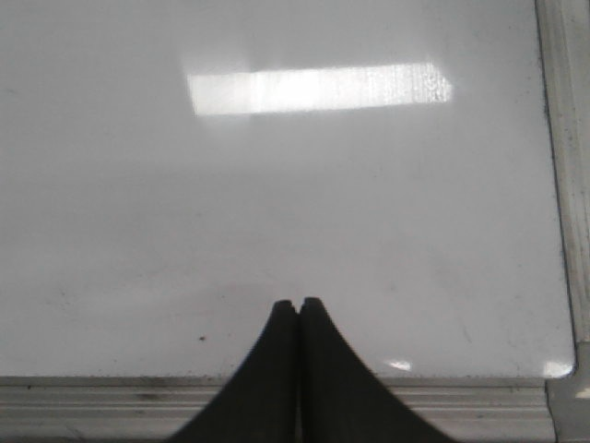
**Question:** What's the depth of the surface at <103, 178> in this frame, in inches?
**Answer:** 7.0 in

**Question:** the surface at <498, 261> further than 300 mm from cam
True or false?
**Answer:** false

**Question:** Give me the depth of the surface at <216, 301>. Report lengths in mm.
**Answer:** 168 mm

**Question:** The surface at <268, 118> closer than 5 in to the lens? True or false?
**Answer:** false

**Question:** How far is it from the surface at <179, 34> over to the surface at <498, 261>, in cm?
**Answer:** 15.2 cm

